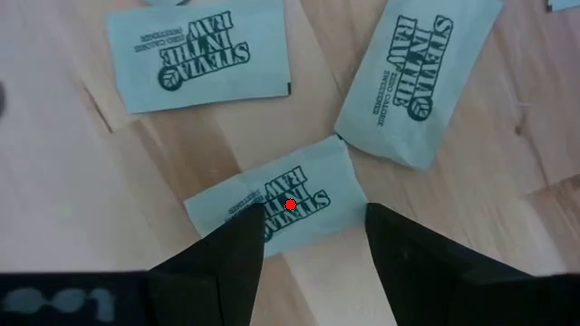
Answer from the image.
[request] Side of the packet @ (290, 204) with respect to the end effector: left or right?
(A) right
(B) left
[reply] (B)
